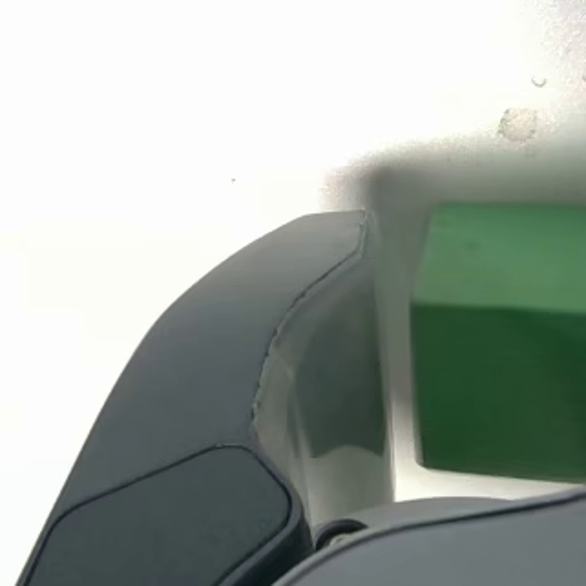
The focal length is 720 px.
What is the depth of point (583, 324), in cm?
11.0
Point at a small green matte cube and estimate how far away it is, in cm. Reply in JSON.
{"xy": [528, 338], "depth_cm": 11.3}
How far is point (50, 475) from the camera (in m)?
0.232
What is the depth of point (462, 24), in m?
0.133
